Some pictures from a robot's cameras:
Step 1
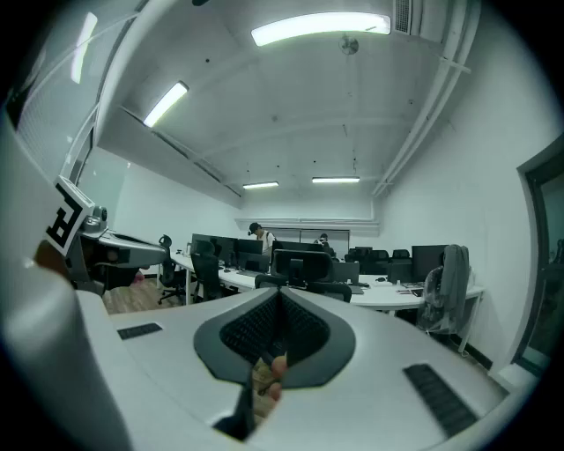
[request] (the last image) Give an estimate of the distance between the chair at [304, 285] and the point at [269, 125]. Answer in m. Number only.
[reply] 2.99
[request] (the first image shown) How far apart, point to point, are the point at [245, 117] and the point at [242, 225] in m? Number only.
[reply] 4.20
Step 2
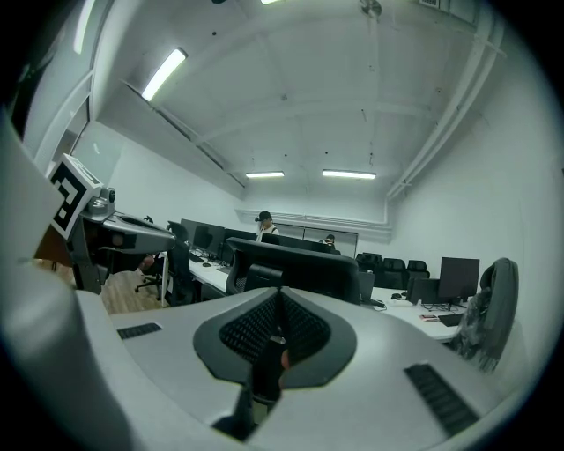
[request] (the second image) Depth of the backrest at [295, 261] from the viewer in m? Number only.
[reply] 0.27
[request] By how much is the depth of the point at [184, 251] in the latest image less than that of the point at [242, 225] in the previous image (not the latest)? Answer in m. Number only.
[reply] 4.66
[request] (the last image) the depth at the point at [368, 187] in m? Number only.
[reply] 3.67
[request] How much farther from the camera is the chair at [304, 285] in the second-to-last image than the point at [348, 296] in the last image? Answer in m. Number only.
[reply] 0.36
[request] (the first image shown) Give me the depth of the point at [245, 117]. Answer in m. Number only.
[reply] 2.20
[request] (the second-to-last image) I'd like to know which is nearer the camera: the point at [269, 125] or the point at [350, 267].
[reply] point at [350, 267]
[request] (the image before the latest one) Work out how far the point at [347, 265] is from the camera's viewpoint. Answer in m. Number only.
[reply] 1.52
